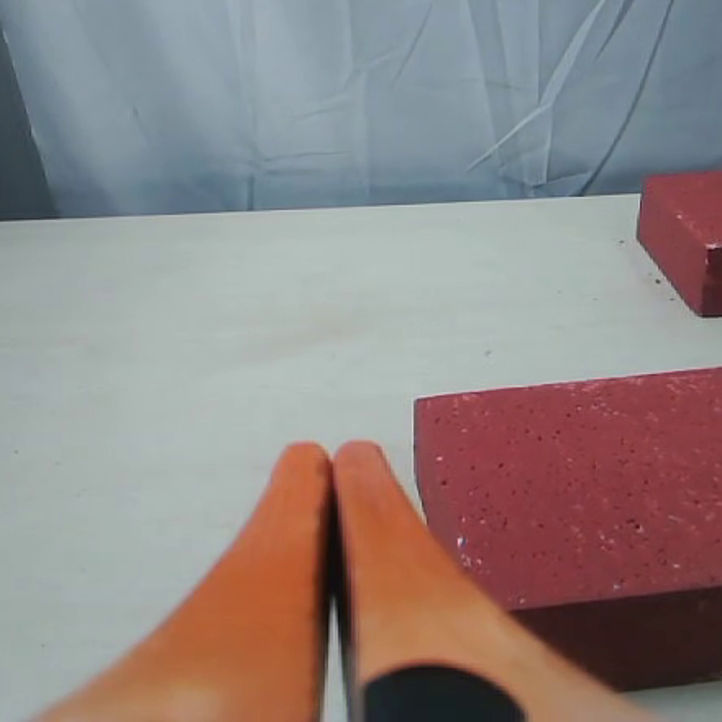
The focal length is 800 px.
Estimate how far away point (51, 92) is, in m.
0.72
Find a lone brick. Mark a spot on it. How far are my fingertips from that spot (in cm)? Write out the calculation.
Where the fingertips would meet: pixel (333, 507), depth ≈ 12.0 cm
Lone brick: pixel (655, 491), depth ≈ 30.6 cm
Ahead = object depth - fingertip depth = 30.6 - 12.0 = 18.6 cm
Right of the fingertips ≈ 12.4 cm
Down from the fingertips ≈ 4.3 cm
Distance = √(ahead² + right² + down²) = √(18.6² + 12.4² + 4.3²) = 22.8 cm
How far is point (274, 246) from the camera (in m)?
0.65
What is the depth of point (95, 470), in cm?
42.3
